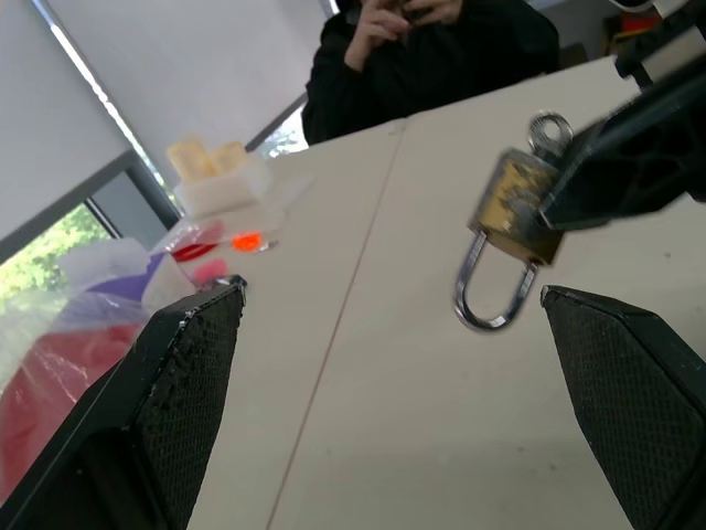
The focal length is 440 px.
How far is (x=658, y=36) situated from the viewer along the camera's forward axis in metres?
0.131

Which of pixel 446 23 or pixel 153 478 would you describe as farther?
pixel 446 23

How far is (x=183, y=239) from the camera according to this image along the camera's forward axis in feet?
2.015

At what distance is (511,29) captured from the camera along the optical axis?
86.0cm

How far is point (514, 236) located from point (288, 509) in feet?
0.674

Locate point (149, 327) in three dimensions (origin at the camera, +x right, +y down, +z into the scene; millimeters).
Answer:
(-34, 10, 73)

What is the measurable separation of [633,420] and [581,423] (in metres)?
0.017

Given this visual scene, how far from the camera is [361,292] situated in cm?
37.7

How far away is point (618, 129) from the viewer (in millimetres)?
110

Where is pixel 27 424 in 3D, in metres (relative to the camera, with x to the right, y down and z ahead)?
(-0.227, 0.110, 0.300)

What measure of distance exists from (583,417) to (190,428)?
7.4 cm

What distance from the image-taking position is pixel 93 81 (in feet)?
2.733

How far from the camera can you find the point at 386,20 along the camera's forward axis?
818 mm

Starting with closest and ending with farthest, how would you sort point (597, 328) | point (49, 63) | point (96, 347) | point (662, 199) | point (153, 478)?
point (153, 478)
point (597, 328)
point (662, 199)
point (96, 347)
point (49, 63)

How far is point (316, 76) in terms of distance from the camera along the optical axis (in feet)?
3.219

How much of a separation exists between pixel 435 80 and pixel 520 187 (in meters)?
0.887

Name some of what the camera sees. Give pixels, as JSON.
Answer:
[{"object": "small ring", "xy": [548, 130]}]

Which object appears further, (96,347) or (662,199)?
(96,347)
